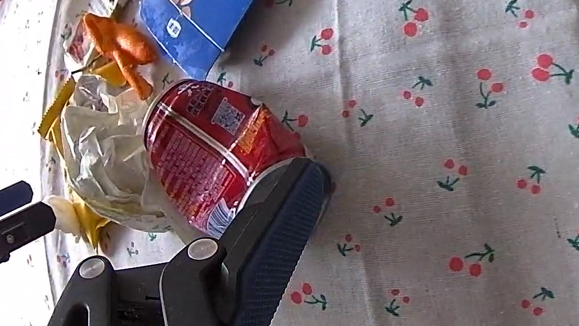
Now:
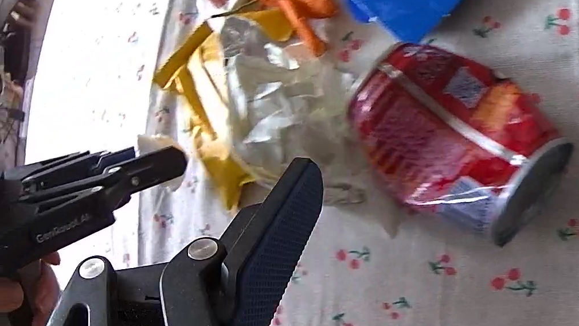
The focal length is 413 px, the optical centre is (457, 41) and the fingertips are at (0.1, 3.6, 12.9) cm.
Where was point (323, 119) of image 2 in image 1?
[134, 155]
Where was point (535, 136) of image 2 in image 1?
[268, 157]
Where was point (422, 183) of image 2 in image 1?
[198, 206]
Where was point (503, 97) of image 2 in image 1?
[255, 123]
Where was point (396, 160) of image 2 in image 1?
[180, 187]
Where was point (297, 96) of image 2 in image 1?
[109, 137]
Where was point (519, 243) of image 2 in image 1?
[306, 259]
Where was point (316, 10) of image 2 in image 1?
[137, 57]
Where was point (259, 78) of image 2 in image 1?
[87, 125]
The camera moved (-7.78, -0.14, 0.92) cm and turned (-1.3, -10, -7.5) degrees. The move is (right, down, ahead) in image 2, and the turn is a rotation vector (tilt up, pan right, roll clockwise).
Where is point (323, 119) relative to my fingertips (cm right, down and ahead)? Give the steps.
Match in image 1: (134, 155)
Lens distortion: too large to triangulate
Depth by eye ≈ 15.6 cm
Right of the camera ≈ -5.3 cm
Down from the camera ≈ 3.1 cm
Offset = (right, down, depth) - fingertips = (-5.3, 3.1, 15.6) - (0.1, 3.6, 12.9) = (-5.4, -0.5, 2.7) cm
Would the fingertips close on that exact spot? no
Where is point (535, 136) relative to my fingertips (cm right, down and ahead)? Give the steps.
Match in image 1: (268, 157)
Lens distortion: too large to triangulate
Depth by eye ≈ 14.1 cm
Right of the camera = (x - centre x) × depth / focal length = (535 - 457) × 14.1 / 413 = 2.7 cm
Down from the camera = (y - centre y) × depth / focal length = (136 - 41) × 14.1 / 413 = 3.2 cm
Offset = (right, down, depth) - fingertips = (2.7, 3.2, 14.1) - (0.1, 3.6, 12.9) = (2.6, -0.4, 1.2) cm
Would the fingertips close on that exact spot? maybe
